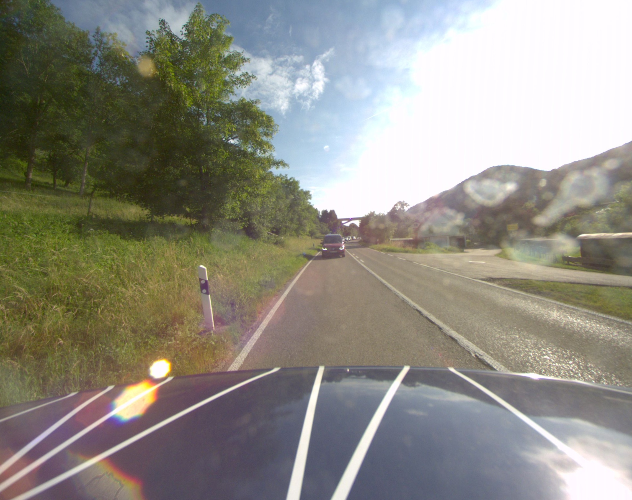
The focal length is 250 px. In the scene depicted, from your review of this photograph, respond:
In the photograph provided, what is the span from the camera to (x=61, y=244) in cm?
710

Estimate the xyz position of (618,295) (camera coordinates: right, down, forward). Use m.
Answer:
(8.18, 1.23, 6.64)

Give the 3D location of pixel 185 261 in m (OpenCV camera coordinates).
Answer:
(-4.92, 0.41, 9.67)

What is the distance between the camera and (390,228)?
125 feet

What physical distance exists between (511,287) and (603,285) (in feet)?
13.1

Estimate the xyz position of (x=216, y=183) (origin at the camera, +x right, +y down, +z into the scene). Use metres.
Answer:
(-5.25, -3.56, 13.38)

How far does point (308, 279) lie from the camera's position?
1027cm

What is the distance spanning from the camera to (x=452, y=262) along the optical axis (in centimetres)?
1530

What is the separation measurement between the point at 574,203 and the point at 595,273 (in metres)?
82.7

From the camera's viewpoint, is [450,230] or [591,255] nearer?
[591,255]

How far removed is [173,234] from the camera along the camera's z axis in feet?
42.2

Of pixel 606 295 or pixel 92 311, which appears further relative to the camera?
pixel 606 295

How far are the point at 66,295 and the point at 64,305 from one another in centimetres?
49

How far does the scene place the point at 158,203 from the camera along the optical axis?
12.4 m

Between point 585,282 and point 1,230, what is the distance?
1735 cm

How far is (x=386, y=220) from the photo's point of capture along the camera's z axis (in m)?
38.8

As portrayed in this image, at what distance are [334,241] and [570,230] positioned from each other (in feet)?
170

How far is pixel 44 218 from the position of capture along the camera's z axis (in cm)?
768

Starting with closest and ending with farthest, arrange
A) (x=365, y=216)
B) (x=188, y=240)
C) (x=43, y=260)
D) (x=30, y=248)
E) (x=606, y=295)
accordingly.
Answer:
(x=43, y=260), (x=30, y=248), (x=606, y=295), (x=188, y=240), (x=365, y=216)

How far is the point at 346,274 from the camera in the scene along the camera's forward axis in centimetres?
1100

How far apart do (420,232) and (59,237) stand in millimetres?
57328

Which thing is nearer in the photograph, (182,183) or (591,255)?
(182,183)

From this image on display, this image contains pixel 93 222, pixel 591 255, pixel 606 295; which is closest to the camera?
pixel 606 295
